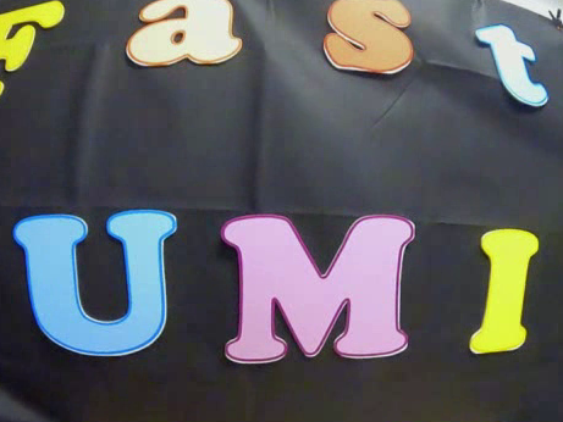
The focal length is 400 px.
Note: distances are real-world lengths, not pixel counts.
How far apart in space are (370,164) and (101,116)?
20.73 inches

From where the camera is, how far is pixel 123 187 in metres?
0.70

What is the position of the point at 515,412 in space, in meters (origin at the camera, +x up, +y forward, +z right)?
(-0.517, 0.691, 0.555)

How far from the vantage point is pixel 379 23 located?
0.78 m

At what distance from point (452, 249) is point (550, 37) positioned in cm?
79.1

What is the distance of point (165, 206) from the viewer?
2.297 feet

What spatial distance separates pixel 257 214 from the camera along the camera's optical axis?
0.70m

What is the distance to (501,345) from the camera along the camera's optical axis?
70.3cm

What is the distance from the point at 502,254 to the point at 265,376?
1.819 ft

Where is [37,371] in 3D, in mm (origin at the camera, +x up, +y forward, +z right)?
(-369, 669, -536)

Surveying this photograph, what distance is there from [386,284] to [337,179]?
23.5 cm

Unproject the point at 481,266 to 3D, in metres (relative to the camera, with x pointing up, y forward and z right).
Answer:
(-0.117, 0.720, 0.403)

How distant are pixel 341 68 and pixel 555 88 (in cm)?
57.7

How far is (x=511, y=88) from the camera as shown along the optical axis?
79.1 cm

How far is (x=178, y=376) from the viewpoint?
0.68 meters

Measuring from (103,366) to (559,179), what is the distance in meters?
1.11

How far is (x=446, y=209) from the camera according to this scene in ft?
2.40

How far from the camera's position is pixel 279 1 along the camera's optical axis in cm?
75.8
